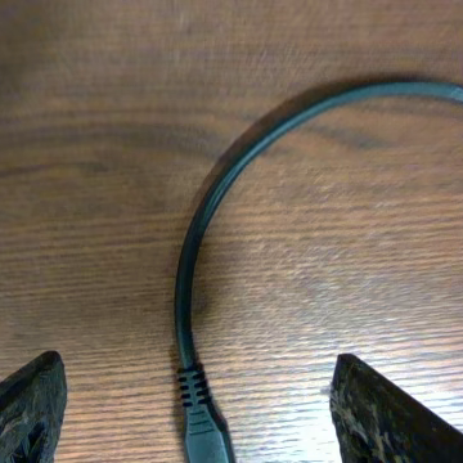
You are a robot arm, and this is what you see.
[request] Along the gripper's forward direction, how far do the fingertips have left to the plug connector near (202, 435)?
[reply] 0.9 in
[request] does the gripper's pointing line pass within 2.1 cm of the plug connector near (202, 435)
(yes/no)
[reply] No
